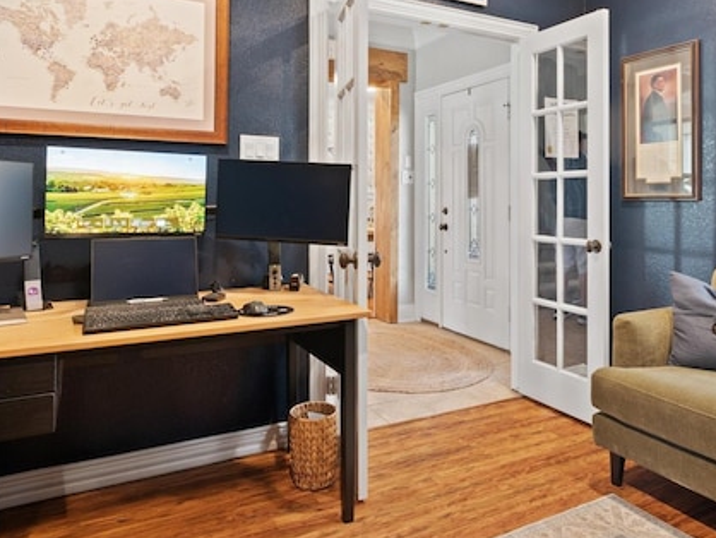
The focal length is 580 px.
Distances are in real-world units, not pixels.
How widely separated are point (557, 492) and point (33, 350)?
1904mm

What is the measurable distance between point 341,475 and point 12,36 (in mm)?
2053

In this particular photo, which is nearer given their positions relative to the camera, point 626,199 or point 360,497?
point 360,497

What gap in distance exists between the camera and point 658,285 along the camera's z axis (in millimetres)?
3080

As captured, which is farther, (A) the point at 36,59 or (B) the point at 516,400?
(B) the point at 516,400

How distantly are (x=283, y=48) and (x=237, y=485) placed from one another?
1.91 m

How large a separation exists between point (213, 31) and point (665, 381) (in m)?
2.34

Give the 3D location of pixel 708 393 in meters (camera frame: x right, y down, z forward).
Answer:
(1.23, 0.43, 1.98)

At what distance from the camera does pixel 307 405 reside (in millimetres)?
2580

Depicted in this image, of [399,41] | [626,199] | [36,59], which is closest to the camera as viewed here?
[36,59]

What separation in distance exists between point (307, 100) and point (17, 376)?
163 centimetres

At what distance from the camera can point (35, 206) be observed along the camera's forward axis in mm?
2308

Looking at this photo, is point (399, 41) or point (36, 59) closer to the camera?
point (36, 59)

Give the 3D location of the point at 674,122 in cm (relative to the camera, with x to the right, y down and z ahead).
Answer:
(169, -78, 290)

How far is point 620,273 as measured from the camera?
3290mm

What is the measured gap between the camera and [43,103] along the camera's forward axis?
2288 millimetres

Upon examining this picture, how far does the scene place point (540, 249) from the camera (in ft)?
10.7

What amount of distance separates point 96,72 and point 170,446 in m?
1.58

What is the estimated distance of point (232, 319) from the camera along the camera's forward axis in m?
1.97

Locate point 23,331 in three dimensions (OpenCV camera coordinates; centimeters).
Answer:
(-100, 18, 185)

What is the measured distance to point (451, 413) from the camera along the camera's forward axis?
318 cm

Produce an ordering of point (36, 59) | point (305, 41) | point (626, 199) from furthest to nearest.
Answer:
point (626, 199) → point (305, 41) → point (36, 59)

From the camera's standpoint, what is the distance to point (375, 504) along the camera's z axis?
228 centimetres
